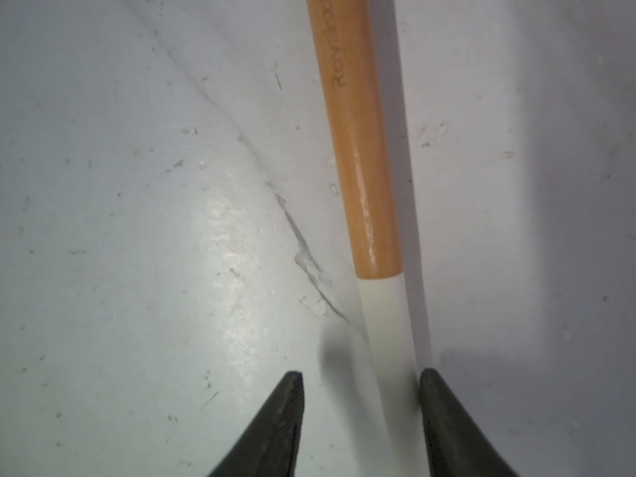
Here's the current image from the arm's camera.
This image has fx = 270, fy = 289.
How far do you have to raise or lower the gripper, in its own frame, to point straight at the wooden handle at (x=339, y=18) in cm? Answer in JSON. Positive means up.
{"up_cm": 10.6}
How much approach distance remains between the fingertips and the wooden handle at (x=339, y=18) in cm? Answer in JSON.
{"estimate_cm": 3.8}
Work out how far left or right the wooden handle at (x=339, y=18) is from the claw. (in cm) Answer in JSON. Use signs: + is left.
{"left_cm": 0.6}
